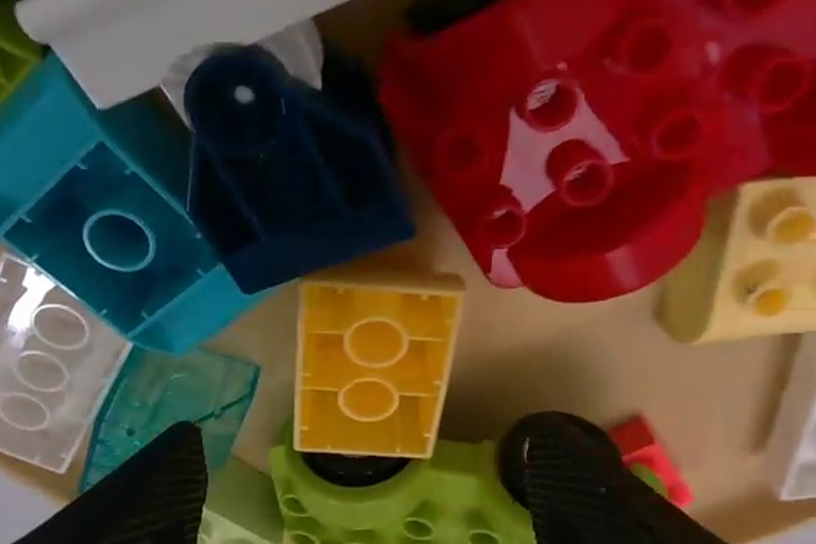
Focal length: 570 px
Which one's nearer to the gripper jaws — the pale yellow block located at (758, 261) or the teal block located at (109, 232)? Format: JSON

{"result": "teal block"}

